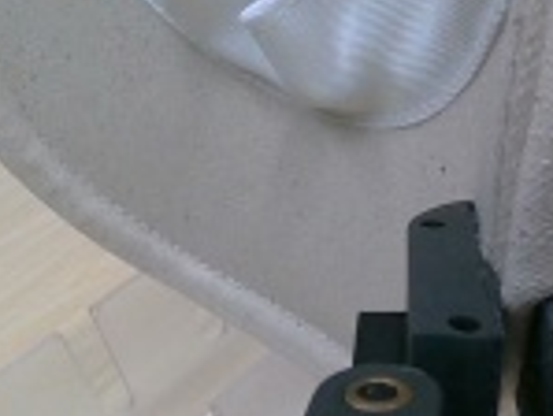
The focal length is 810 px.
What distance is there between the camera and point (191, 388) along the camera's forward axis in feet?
0.906

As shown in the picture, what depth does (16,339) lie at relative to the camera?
360 mm

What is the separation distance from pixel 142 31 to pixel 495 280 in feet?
0.353

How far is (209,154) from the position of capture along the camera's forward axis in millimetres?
177

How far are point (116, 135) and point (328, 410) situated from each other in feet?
0.390

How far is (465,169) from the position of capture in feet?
0.409

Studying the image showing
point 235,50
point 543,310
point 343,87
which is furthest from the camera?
point 235,50

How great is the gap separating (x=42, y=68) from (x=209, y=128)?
0.035 m

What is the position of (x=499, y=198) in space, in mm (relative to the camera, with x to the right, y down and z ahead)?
(26, -1, 92)

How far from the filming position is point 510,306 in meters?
0.091

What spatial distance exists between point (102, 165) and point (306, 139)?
0.151 feet

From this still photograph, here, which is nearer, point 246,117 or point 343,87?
point 343,87

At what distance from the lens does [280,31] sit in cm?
14.8

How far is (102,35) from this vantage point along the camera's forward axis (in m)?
0.177

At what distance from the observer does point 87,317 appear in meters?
0.250

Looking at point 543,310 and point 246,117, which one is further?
point 246,117

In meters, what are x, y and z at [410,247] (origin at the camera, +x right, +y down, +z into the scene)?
(0.017, 0.005, 0.102)

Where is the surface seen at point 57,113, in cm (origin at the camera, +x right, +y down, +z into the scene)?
(-4.4, -1.9, 18.0)

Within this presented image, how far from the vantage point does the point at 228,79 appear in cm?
17.2

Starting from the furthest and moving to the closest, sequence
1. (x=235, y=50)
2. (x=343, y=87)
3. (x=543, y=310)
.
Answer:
(x=235, y=50) → (x=343, y=87) → (x=543, y=310)

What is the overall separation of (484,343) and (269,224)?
9.7 cm

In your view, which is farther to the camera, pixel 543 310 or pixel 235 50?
pixel 235 50
